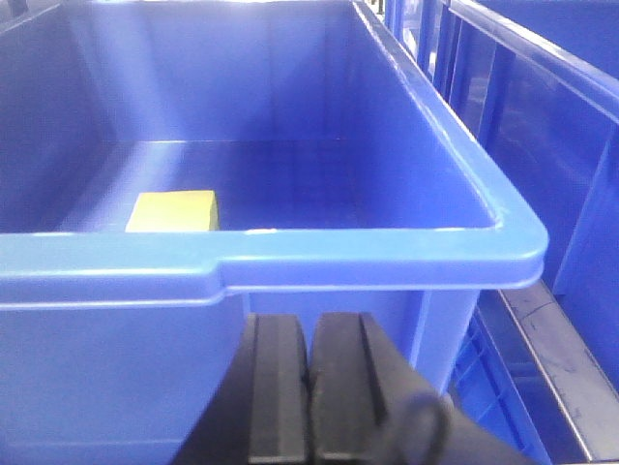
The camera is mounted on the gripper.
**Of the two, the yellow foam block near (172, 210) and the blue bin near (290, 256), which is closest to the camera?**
The blue bin.

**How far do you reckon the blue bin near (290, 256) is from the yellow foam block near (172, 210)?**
Approx. 23.1 centimetres.

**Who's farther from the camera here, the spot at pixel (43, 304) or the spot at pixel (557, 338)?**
The spot at pixel (557, 338).

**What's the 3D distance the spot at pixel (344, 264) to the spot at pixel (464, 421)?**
Approx. 9.3 centimetres.

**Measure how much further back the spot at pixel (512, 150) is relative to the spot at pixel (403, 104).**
Approx. 10.9 centimetres.

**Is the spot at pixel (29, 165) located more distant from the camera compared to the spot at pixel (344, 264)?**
Yes.

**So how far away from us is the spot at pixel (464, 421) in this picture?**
Approx. 7.1 centimetres.

